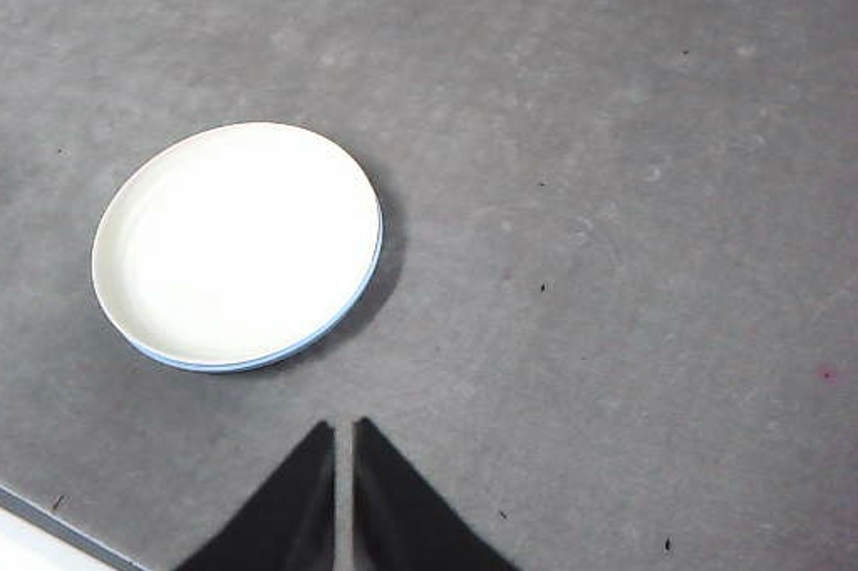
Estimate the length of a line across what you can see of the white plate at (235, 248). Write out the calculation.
Actual size ≈ 20.0 cm
Edges: (115, 327), (358, 166)
Size in pixels = √((358 - 115)² + (327 - 166)²) = 291 px
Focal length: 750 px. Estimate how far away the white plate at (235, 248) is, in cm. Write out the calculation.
Distance from the camera = focal length × actual size / size in pixels = 750 × 20.0 / 291 = 51.5 cm
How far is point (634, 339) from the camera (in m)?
0.449
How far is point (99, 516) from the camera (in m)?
0.456
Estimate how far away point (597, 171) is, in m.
0.525
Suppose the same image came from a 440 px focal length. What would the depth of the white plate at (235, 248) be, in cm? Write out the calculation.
Distance from the camera = focal length × actual size / size in pixels = 440 × 20.0 / 291 = 30.2 cm
